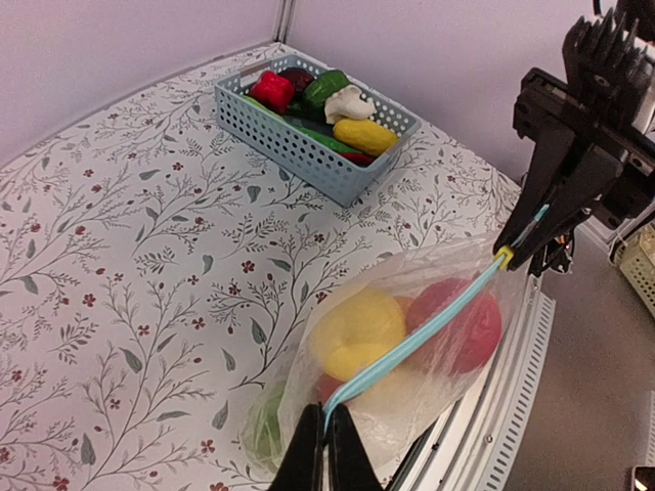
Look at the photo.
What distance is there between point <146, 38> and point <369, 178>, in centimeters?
approx. 49.9 centimeters
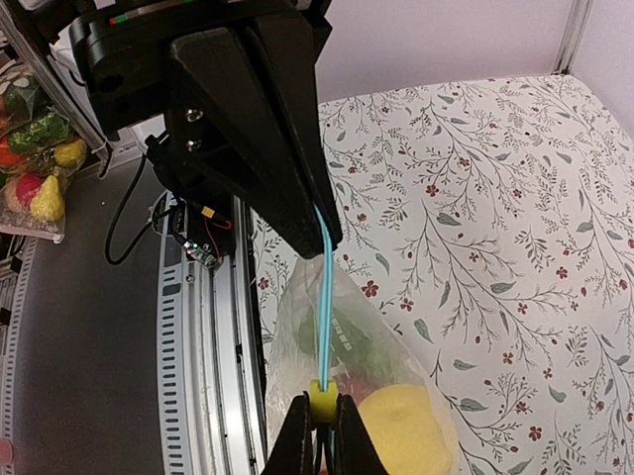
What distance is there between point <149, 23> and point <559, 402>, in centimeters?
approx. 44.6 centimeters
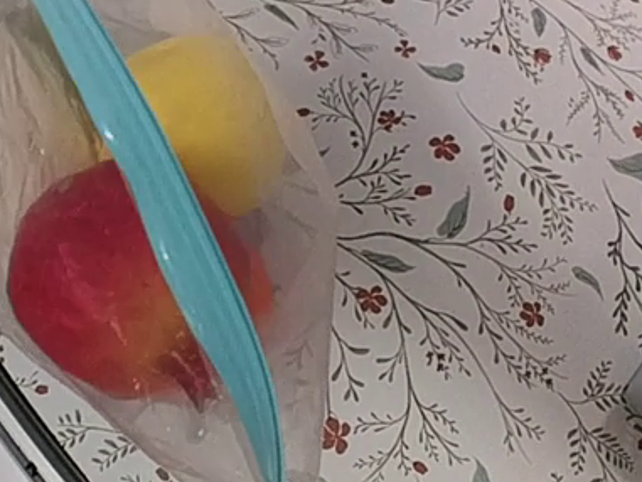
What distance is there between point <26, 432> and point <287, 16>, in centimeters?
approx. 30.2 centimeters
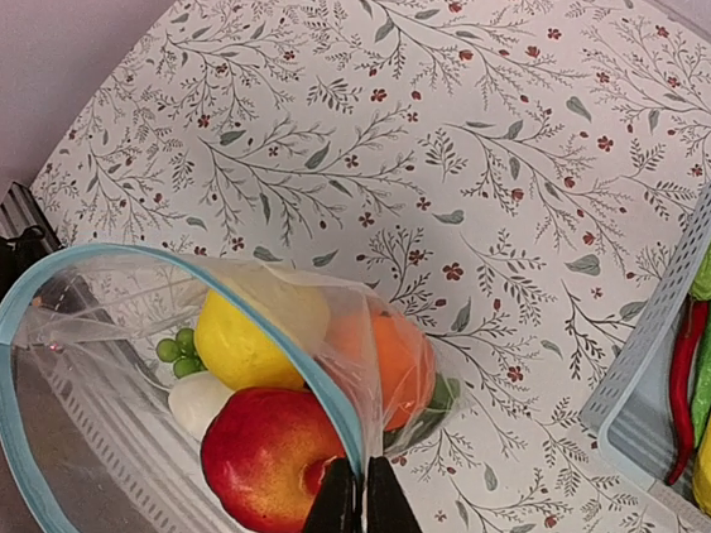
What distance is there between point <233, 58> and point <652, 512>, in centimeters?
approx. 67.2 centimeters
